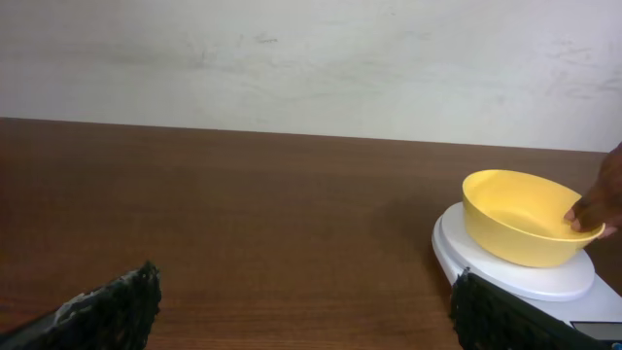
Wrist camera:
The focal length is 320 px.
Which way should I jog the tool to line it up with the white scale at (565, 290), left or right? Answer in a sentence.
Measured against the claw, the white scale at (565, 290) lies right.

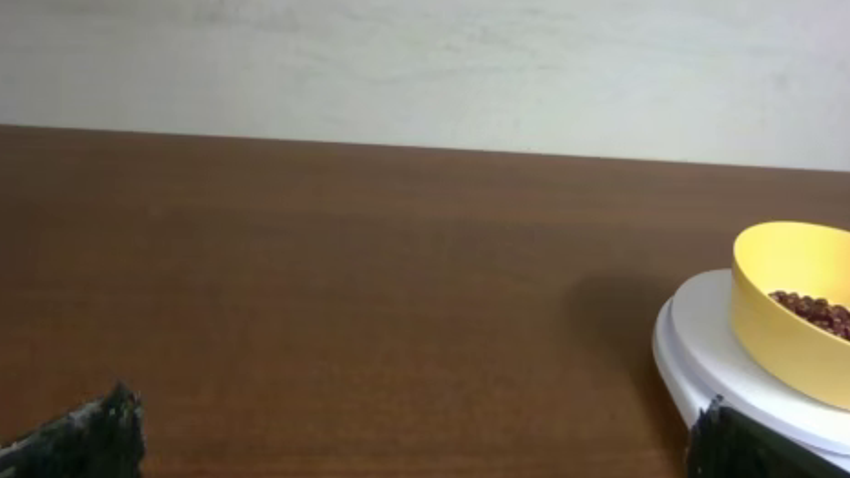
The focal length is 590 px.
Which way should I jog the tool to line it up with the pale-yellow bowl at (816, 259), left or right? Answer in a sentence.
Measured against the claw, the pale-yellow bowl at (816, 259) lies right.

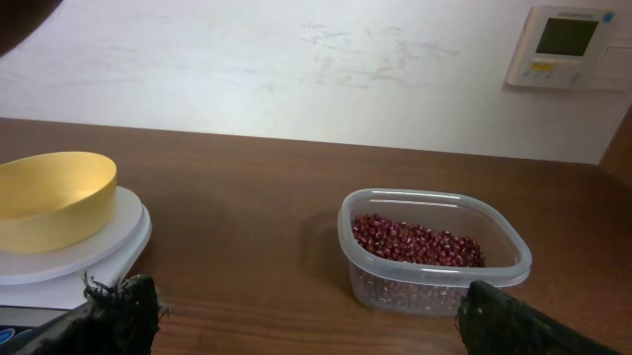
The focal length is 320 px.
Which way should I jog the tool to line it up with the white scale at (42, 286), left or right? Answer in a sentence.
Measured against the claw, the white scale at (42, 286) lies left.

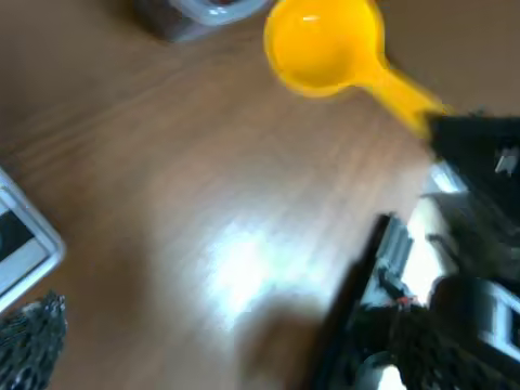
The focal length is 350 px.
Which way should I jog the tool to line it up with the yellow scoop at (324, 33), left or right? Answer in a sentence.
Measured against the claw, the yellow scoop at (324, 33) lies right.

